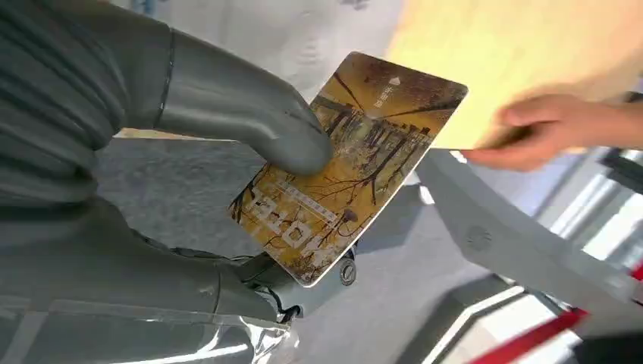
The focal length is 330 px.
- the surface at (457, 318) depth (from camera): 9.4ft.
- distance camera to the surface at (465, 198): 3.8ft.
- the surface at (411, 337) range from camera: 10.2ft.
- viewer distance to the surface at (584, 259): 3.2ft.
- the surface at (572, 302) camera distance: 3.0ft.
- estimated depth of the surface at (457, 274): 9.2ft.
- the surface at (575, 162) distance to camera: 8.4ft.
